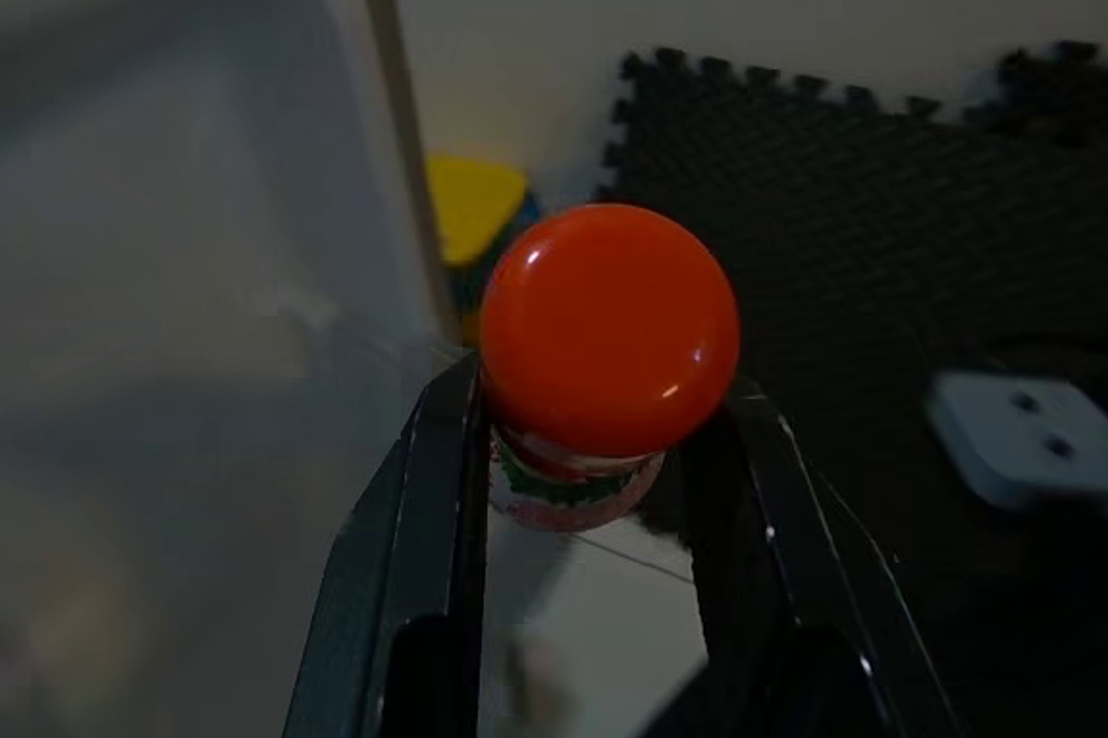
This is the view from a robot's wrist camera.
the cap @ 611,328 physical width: 0.028 meters
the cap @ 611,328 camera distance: 0.082 meters
